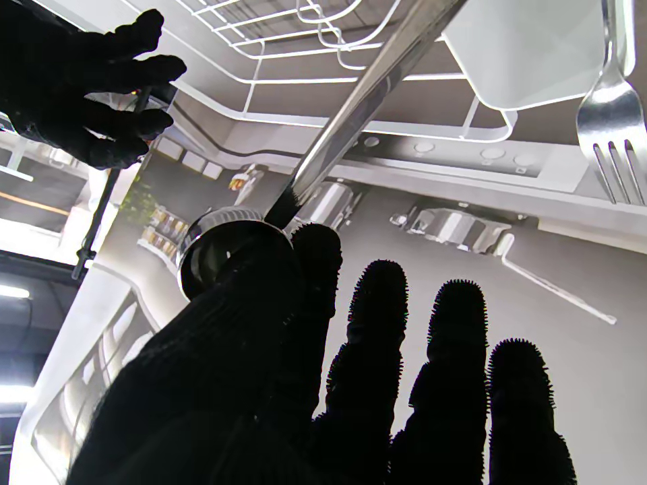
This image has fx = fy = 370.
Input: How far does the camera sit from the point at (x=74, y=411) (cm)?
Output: 77.5
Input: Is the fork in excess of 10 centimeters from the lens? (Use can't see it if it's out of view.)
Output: yes
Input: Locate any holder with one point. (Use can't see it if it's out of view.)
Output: (x=517, y=61)
